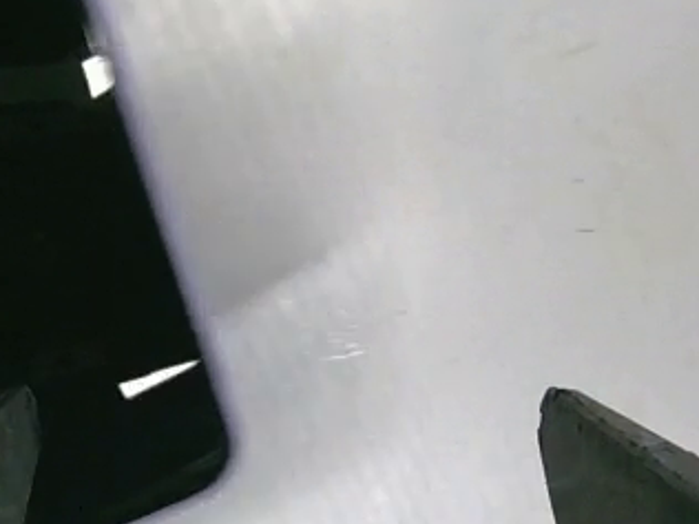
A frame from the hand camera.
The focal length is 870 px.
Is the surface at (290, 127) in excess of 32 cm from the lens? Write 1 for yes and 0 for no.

0

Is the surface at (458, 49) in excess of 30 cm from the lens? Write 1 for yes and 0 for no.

0

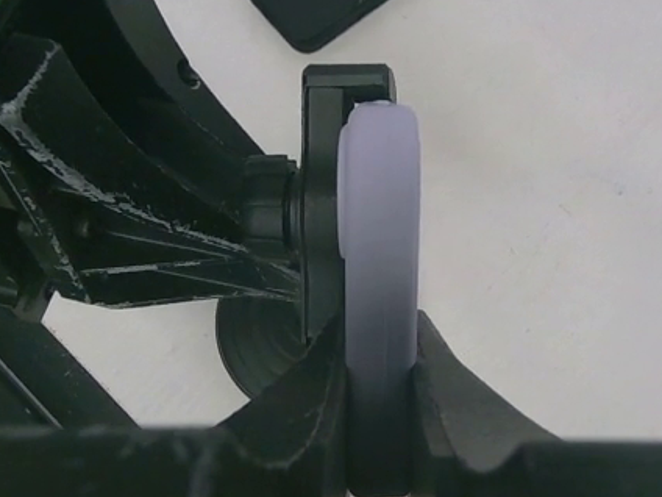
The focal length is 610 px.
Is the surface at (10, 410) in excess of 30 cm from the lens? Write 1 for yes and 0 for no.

1

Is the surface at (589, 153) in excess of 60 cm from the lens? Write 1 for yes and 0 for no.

0

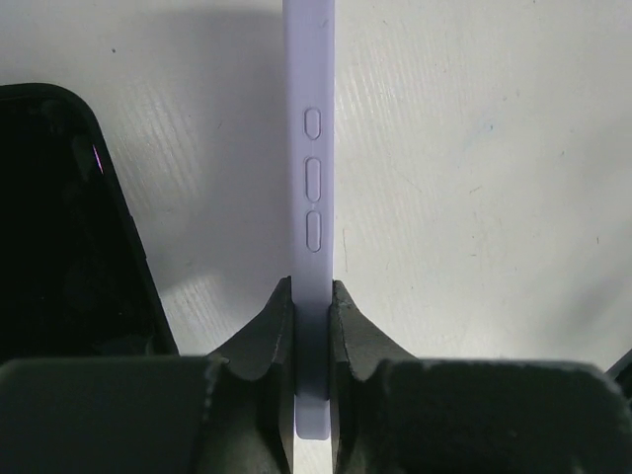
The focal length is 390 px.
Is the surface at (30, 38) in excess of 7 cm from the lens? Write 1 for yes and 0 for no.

1

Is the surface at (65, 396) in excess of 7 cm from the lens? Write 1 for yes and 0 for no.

0

